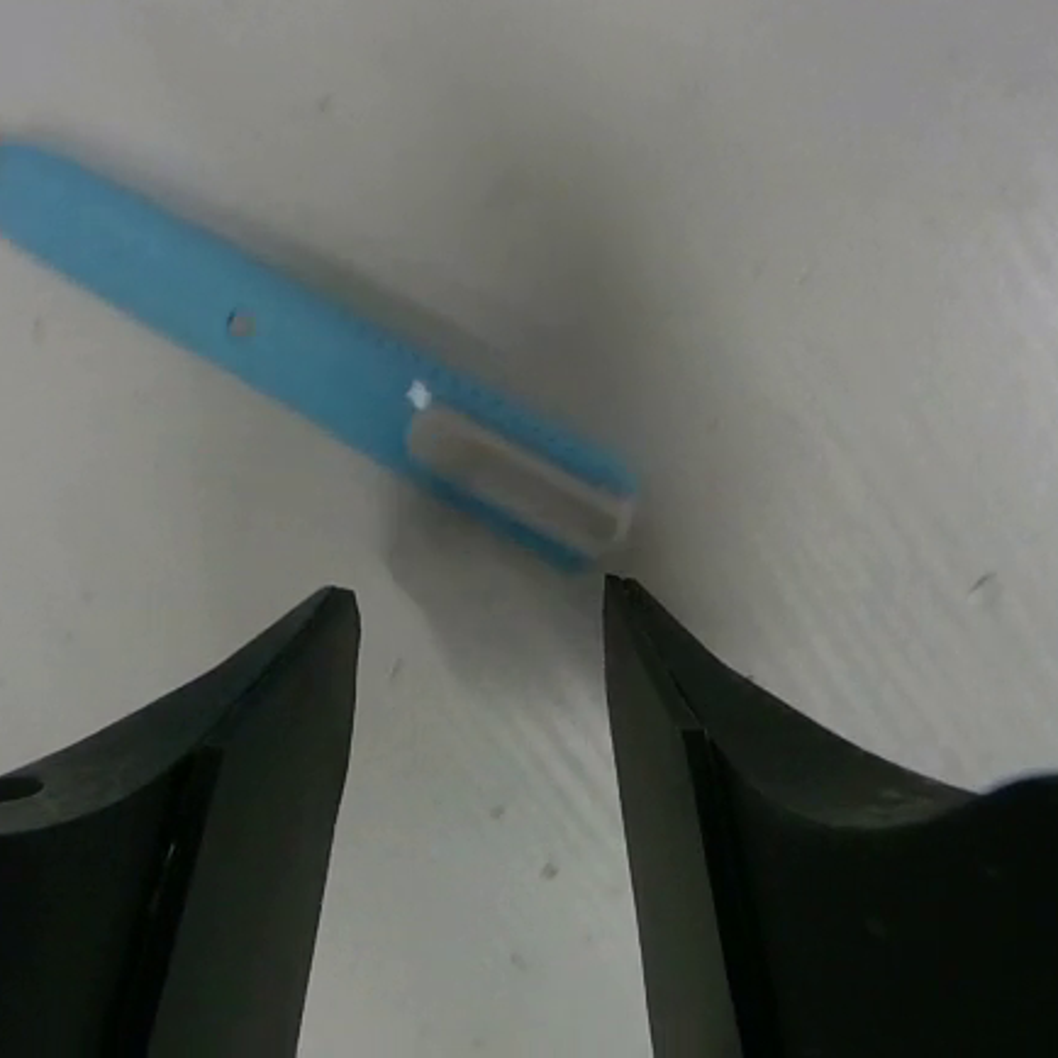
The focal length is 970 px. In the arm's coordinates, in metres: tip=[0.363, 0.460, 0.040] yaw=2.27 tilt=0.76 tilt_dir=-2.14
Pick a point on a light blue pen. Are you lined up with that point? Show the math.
Light blue pen: pixel (437, 425)
Going straight down, the gripper lands at: (495, 591)
Error right in the picture ≈ -0.005 m
Error up in the picture ≈ 0.028 m
Picture right, in the arm's axes = (cos(yaw), sin(yaw)) = (cos(2.27), sin(2.27)) = (-0.644, 0.765)
Picture up, in the arm's axes = (-sin(yaw), cos(yaw)) = (-0.765, -0.644)
Move = error right × picture right + error up × picture up = -0.005 × (-0.644, 0.765) + 0.028 × (-0.765, -0.644) = (-0.018, -0.022) m
New position = tip + move = (0.363, 0.460) + (-0.018, -0.022) = (0.345, 0.438) m
Distance to move = √((-0.018)² + (-0.022)²) = 0.028 m
Lined up (within 0.02 m)? 0.028 ≥ 0.02, so no
